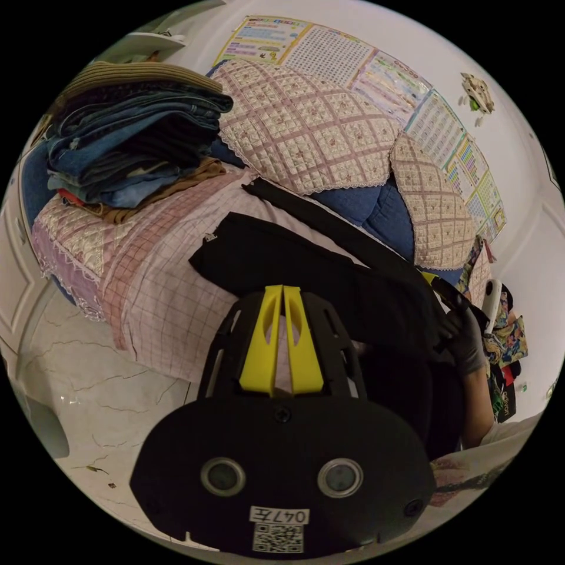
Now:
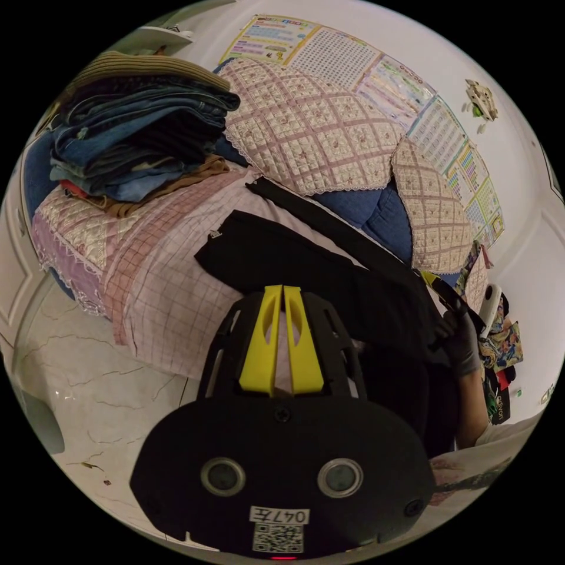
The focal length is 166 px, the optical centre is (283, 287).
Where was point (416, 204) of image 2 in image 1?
[417, 200]
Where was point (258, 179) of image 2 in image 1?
[255, 180]
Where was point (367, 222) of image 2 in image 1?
[367, 219]
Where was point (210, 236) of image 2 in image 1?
[205, 239]
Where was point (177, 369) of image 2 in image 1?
[176, 373]
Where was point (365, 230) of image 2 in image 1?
[365, 228]
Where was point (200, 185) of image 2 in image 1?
[196, 188]
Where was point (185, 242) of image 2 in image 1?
[180, 247]
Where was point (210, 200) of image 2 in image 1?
[206, 203]
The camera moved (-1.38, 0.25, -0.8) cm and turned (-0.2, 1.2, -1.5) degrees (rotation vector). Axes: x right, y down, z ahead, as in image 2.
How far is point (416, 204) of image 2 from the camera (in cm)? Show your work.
In image 1: (417, 200)
Lens distortion: too large to triangulate
Depth by eye ~ 85.0 cm
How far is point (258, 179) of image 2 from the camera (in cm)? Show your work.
In image 1: (255, 180)
Lens distortion: too large to triangulate
Depth by eye ~ 68.8 cm
